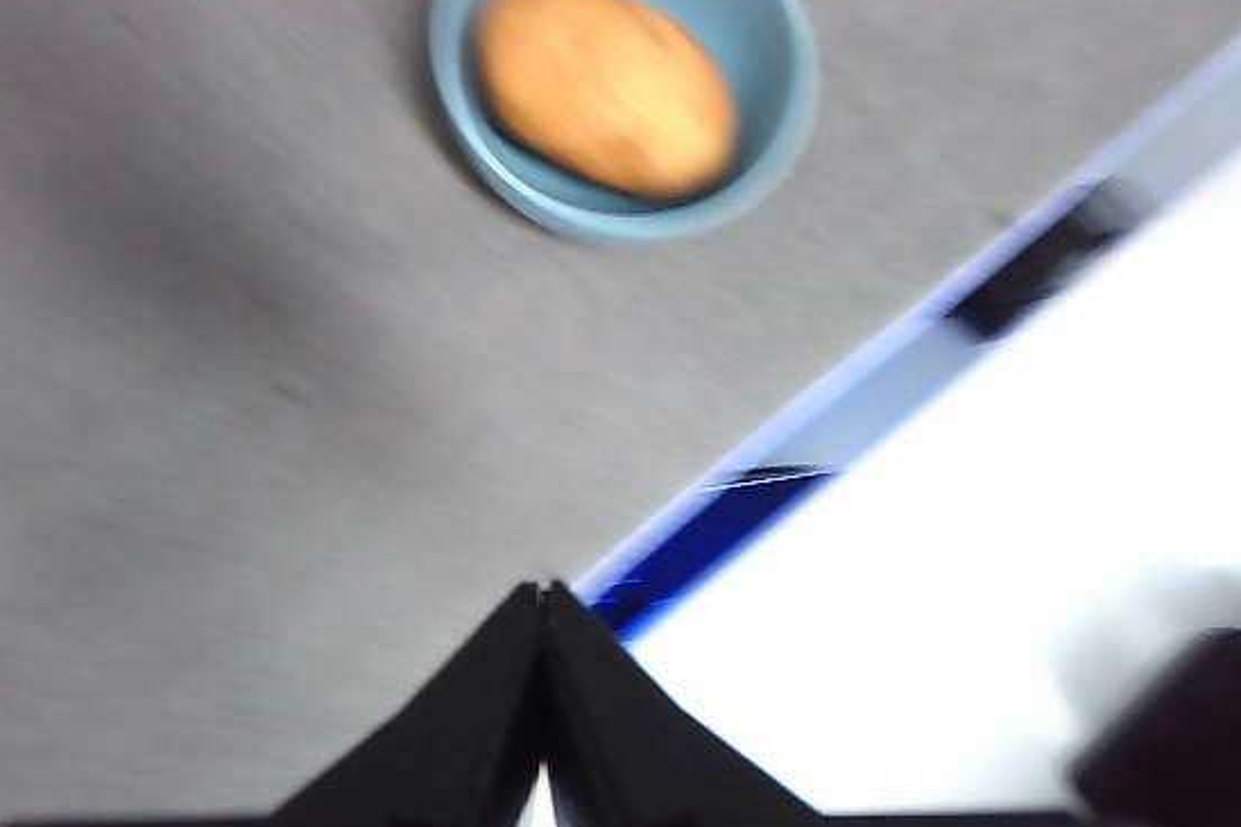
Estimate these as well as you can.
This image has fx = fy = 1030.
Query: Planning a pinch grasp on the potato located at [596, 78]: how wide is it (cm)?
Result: Around 6.0 cm across.
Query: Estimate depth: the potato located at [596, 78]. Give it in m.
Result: I'd say 0.332 m.
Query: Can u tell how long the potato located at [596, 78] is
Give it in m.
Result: I make the potato located at [596, 78] about 0.097 m.
